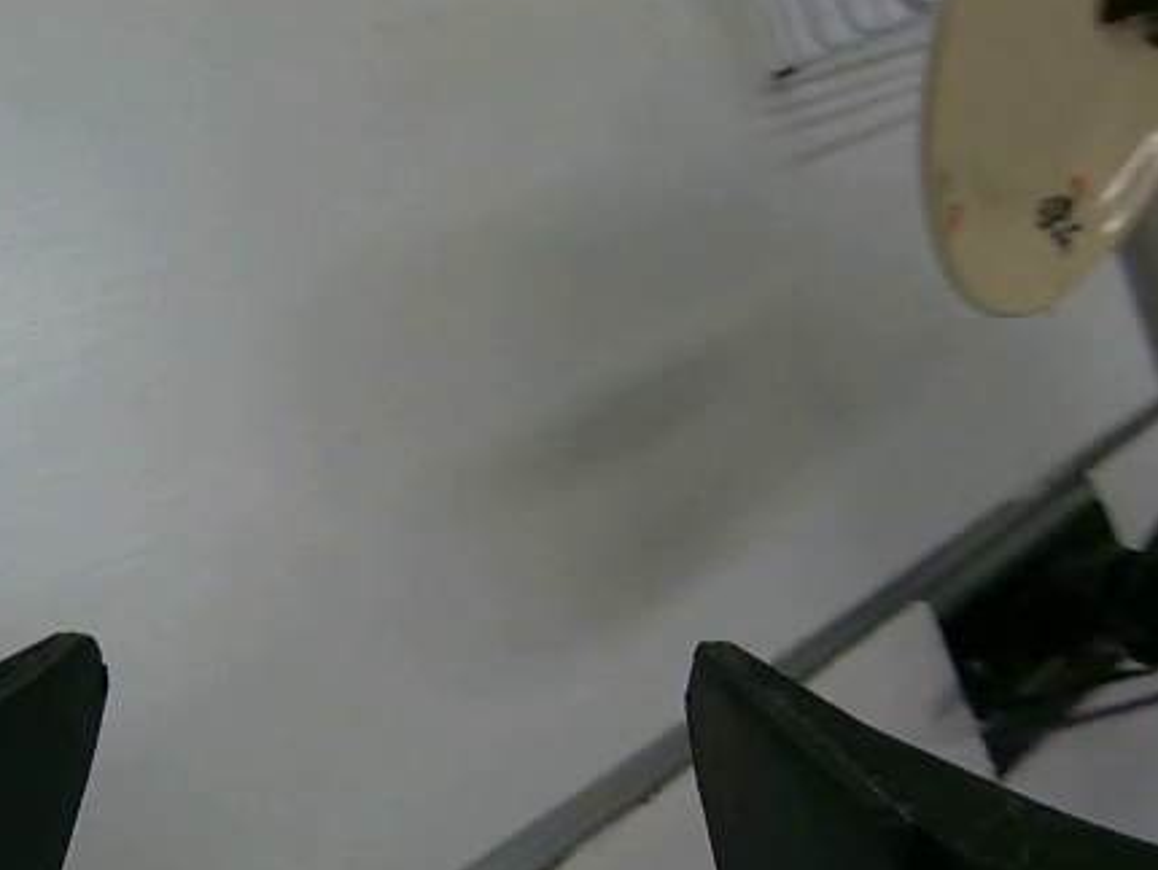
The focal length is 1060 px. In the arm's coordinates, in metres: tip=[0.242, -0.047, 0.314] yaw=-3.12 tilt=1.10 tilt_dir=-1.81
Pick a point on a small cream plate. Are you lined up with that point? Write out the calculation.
Small cream plate: at (1059, 114)
Where the gripper would land, going straight down: (75, 691)
Error right in the image: about 0.241 m
Error up in the image: about 0.173 m
Image right, in the arm's axes = (cos(yaw), sin(yaw)) = (cos(-3.12), sin(-3.12)) = (-1.000, -0.022)
Image up, in the arm's axes = (-sin(yaw), cos(yaw)) = (0.022, -1.000)
Move = error right * image right + error up * image up = 0.241 * (-1.000, -0.022) + 0.173 * (0.022, -1.000) = (-0.237, -0.178) m
New position = tip + move = (0.242, -0.047) + (-0.237, -0.178) = (0.005, -0.225) m
Length of the move = sqrt((-0.237)^2 + (-0.178)^2) = 0.296 m
Lined up (within 0.02 m)? 0.296 >= 0.02, so no
